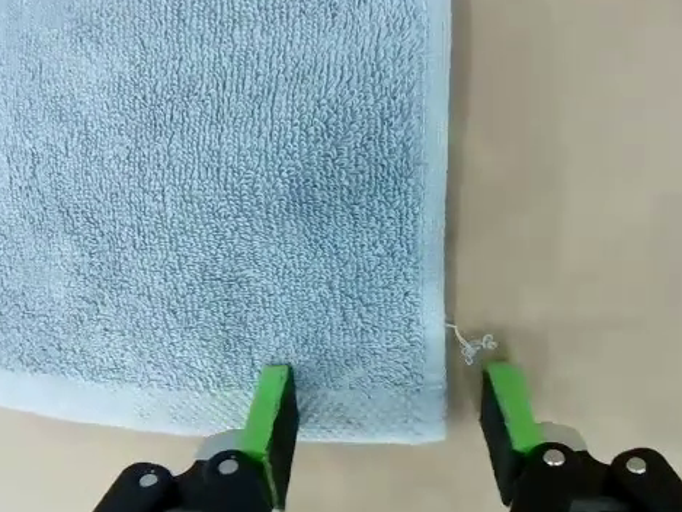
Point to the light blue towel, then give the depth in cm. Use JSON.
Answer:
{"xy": [188, 150], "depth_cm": 13.5}

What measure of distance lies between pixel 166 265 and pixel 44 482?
137 mm

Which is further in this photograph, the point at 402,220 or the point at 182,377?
the point at 182,377

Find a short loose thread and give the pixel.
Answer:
(470, 346)

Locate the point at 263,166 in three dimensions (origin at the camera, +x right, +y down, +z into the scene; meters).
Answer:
(-0.020, -0.023, 0.134)

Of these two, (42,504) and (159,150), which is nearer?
(159,150)

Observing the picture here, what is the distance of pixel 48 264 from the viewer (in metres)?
0.154

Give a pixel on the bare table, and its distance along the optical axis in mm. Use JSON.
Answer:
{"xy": [652, 106], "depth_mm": 115}

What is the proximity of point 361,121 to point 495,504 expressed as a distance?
13.6cm

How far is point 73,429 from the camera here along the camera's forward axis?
17.9 centimetres

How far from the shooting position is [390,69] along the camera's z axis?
0.121 meters

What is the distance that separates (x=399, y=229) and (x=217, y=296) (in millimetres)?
55

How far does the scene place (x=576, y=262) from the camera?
13.3cm

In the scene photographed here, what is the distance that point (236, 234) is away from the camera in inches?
5.57

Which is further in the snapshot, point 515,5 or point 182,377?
point 182,377

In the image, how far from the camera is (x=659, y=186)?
12.2cm

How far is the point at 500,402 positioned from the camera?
12.0 cm

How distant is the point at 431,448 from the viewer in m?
0.160

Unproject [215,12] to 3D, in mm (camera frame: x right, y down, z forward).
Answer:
(-32, -61, 121)

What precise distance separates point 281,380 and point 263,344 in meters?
0.015
